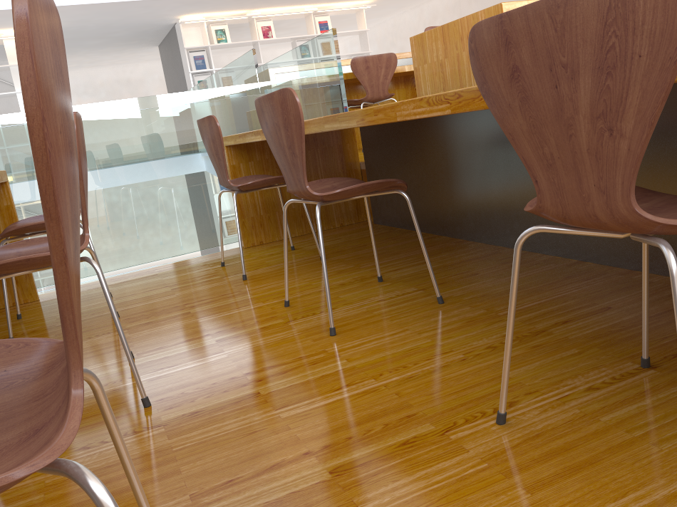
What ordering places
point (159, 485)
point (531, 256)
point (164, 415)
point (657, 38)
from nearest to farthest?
point (657, 38) → point (159, 485) → point (164, 415) → point (531, 256)

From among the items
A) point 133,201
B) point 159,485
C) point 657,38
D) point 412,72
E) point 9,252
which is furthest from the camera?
point 412,72

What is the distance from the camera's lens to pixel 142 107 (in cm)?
762

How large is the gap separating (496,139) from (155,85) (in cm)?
1143

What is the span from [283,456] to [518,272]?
1.76ft

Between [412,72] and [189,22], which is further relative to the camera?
[189,22]

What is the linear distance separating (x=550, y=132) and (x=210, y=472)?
817 mm

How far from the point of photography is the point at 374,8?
33.9ft

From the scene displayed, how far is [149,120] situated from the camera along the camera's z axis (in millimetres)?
3200

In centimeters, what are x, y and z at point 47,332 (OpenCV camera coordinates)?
(-106, 29, 232)

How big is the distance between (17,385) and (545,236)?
196 centimetres

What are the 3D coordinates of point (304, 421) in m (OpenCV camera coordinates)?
(-0.07, 0.34, 1.29)

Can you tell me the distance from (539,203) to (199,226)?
2.62m

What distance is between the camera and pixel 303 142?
5.68ft

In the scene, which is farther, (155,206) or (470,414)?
(155,206)

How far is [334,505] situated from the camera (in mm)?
985

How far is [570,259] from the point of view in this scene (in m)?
2.17

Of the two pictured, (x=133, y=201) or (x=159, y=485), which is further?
(x=133, y=201)

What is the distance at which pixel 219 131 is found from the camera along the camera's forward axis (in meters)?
2.56

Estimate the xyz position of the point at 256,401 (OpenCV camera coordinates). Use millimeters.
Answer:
(-185, 332, 1422)

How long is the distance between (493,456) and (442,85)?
2.34m

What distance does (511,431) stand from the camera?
112 cm

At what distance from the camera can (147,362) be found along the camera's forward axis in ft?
5.95
